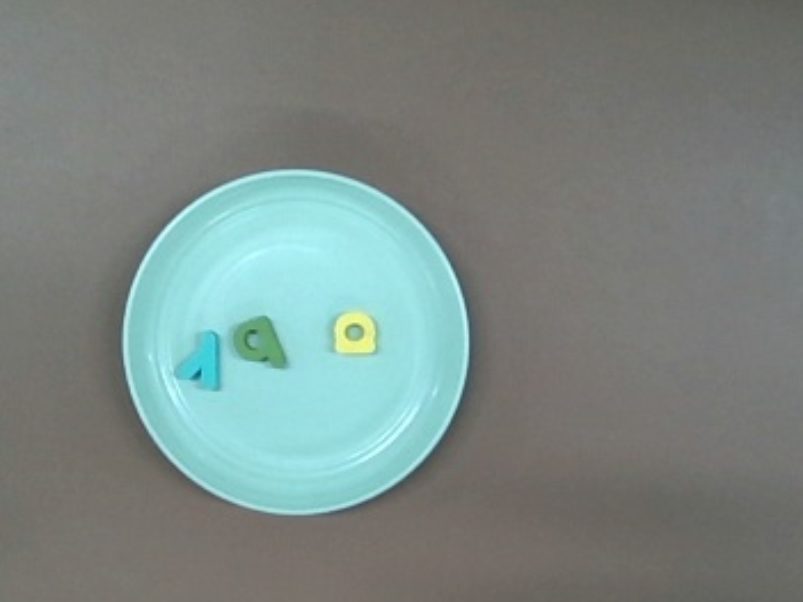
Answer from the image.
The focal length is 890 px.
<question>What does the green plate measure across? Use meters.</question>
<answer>0.201</answer>
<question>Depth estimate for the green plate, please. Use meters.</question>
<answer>0.529</answer>
